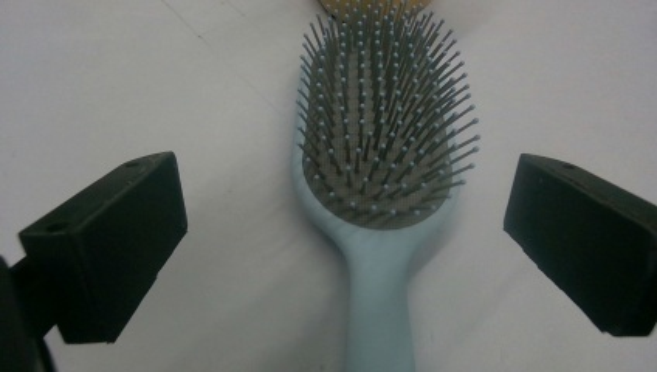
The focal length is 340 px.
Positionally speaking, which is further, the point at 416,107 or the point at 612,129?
the point at 612,129

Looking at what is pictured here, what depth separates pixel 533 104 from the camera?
0.182 meters

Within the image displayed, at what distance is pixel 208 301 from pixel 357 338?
59 mm

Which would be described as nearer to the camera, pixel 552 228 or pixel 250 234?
pixel 552 228

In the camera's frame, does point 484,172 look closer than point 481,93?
Yes

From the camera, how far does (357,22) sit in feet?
0.506

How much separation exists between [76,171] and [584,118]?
25.5 centimetres

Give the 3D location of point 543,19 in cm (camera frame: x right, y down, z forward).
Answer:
(13.7, -10.7, 21.4)

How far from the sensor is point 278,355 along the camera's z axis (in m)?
0.123

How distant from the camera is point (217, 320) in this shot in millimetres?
127

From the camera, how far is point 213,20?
0.199 m

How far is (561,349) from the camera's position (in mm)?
128

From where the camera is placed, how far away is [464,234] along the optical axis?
0.482ft

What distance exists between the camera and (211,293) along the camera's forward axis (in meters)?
0.131

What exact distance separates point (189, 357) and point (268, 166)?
83mm

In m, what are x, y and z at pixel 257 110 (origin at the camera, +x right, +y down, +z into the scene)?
(-0.036, -0.039, 0.171)

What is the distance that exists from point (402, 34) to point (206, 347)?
0.490 ft
